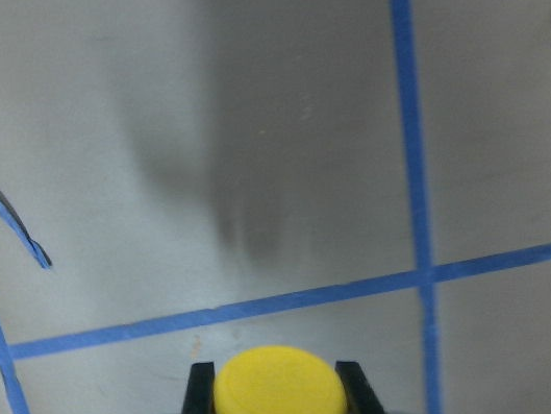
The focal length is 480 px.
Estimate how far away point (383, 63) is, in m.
0.239
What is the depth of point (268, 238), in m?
0.261
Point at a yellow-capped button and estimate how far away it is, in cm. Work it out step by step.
Pixel: (280, 398)
Edges: (214, 399), (346, 399)
Span in the image = 346 - 214 = 132 px
Actual span ≈ 3.8 cm
Depth = focal length * actual span / span in the image = 480 * 3.8 / 132 = 13.8 cm
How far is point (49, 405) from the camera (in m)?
0.283
